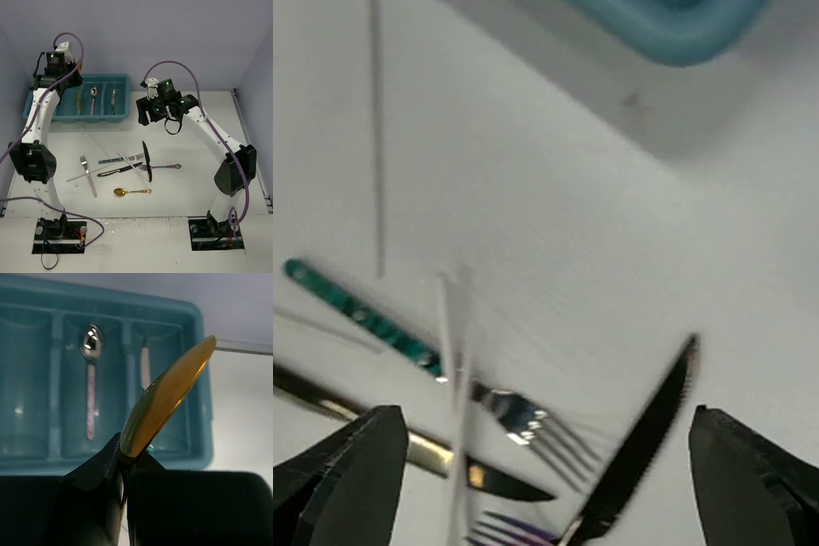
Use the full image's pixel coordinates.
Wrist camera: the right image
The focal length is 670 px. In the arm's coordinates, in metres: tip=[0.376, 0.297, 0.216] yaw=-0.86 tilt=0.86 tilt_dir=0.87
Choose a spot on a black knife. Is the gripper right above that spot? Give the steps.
Black knife: at (600, 517)
Going straight down, the gripper lands at: (623, 363)
Error right in the image: about -0.013 m
Error up in the image: about -0.083 m
Image right, in the arm's axes = (cos(yaw), sin(yaw)) = (cos(-0.86), sin(-0.86)) = (0.652, -0.758)
Image up, in the arm's axes = (-sin(yaw), cos(yaw)) = (0.758, 0.652)
Move = error right * image right + error up * image up = -0.013 * (0.652, -0.758) + (-0.083) * (0.758, 0.652) = (-0.071, -0.044) m
Goal = tip + move = (0.376, 0.297) + (-0.071, -0.044) = (0.305, 0.253) m
Distance to move = sqrt((-0.071)^2 + (-0.044)^2) = 0.084 m
Lined up (within 0.02 m)? 0.084 >= 0.02, so no
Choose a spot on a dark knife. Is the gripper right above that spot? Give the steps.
Dark knife: at (331, 407)
Going straight down, the gripper lands at: (623, 363)
Error right in the image: about -0.170 m
Error up in the image: about -0.025 m
Image right, in the arm's axes = (cos(yaw), sin(yaw)) = (cos(-0.86), sin(-0.86)) = (0.652, -0.758)
Image up, in the arm's axes = (-sin(yaw), cos(yaw)) = (0.758, 0.652)
Move = error right * image right + error up * image up = -0.170 * (0.652, -0.758) + (-0.025) * (0.758, 0.652) = (-0.130, 0.113) m
Goal = tip + move = (0.376, 0.297) + (-0.130, 0.113) = (0.246, 0.410) m
Distance to move = sqrt((-0.130)^2 + 0.113^2) = 0.172 m
Lined up (within 0.02 m)? 0.172 >= 0.02, so no
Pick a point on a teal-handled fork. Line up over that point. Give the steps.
Teal-handled fork: at (372, 323)
Going straight down, the gripper lands at: (623, 363)
Error right in the image: about -0.141 m
Error up in the image: about 0.024 m
Image right, in the arm's axes = (cos(yaw), sin(yaw)) = (cos(-0.86), sin(-0.86)) = (0.652, -0.758)
Image up, in the arm's axes = (-sin(yaw), cos(yaw)) = (0.758, 0.652)
Move = error right * image right + error up * image up = -0.141 * (0.652, -0.758) + 0.024 * (0.758, 0.652) = (-0.074, 0.123) m
Goal = tip + move = (0.376, 0.297) + (-0.074, 0.123) = (0.302, 0.420) m
Distance to move = sqrt((-0.074)^2 + 0.123^2) = 0.144 m
Lined up already (within 0.02 m)? 0.144 >= 0.02, so no
